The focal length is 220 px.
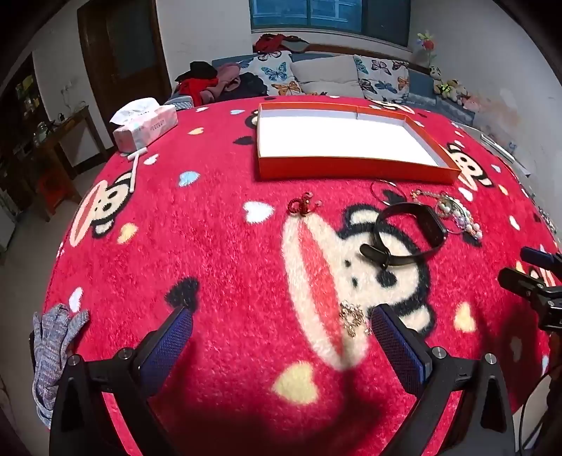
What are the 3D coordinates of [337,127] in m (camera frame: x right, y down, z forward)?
(0.095, -0.200, 0.323)

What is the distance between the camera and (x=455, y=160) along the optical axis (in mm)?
297

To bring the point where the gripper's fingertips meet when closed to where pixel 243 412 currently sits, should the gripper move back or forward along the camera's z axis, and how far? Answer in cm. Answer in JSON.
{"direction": "back", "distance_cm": 2.0}

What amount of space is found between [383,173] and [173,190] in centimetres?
26.3

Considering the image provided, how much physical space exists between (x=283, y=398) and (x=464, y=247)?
0.24 m

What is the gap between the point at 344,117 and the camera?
0.34 metres

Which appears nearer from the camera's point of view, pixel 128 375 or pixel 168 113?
pixel 128 375

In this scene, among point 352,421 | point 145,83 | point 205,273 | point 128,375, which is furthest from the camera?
point 145,83

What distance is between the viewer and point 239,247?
18.7 cm

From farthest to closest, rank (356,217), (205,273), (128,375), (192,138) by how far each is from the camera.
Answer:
1. (192,138)
2. (356,217)
3. (205,273)
4. (128,375)

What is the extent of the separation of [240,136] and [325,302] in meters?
0.29

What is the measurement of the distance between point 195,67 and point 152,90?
0.84m

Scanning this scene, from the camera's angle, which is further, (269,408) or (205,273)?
(205,273)

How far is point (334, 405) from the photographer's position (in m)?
0.11

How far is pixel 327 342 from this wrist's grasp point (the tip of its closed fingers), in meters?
0.05

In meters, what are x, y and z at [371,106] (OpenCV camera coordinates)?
(0.219, -0.336, 0.417)

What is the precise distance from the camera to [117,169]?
29.5 centimetres

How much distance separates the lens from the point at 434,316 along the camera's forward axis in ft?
0.46

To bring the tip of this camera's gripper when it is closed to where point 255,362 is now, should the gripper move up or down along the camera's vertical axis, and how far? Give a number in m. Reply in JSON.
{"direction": "down", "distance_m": 0.047}

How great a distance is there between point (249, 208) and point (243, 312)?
10.6cm

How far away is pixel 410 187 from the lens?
0.24 m

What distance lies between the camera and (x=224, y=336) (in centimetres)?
14.3

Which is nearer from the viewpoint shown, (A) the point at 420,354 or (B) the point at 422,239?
(A) the point at 420,354

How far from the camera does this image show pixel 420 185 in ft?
0.81

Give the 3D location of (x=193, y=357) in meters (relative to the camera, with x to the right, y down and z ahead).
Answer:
(-0.065, 0.083, 0.133)

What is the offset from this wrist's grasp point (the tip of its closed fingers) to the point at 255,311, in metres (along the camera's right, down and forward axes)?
(-0.019, 0.015, 0.024)

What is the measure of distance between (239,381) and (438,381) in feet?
0.40
